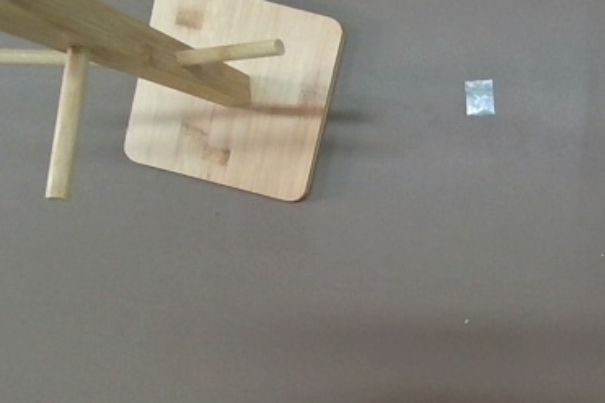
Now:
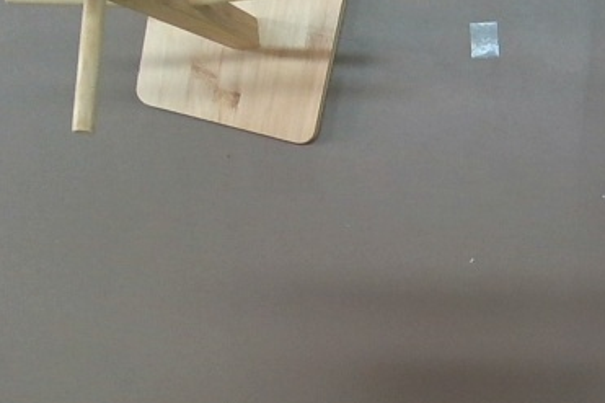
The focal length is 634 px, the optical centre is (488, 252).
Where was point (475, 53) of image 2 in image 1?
[470, 110]
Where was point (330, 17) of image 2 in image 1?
[323, 74]
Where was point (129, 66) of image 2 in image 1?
[118, 123]
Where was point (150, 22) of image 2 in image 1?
[140, 80]
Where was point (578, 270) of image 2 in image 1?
[576, 331]
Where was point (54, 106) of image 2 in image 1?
[39, 163]
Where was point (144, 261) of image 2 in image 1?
[126, 322]
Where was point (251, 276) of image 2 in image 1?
[238, 338]
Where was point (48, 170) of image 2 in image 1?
[30, 228]
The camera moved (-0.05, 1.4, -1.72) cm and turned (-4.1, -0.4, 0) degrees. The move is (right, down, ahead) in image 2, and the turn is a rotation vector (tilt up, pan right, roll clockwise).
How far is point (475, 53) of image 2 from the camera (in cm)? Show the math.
Match in image 1: (470, 110)
Lens distortion: small
With the camera's turn undone = (470, 110) rotated by (4.1, 0.4, 0) degrees = (474, 62)
Disparity in y = 62 - 53 = 9 px, too small to triangulate
Depth by eye ~ 55.6 cm
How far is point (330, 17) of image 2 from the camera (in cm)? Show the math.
Match in image 1: (323, 74)
Lens distortion: small
With the camera's turn undone = (323, 74) rotated by (4.1, 0.4, 0) degrees = (324, 24)
Disparity in y = 24 - 17 = 7 px, too small to triangulate
Depth by eye ~ 54.4 cm
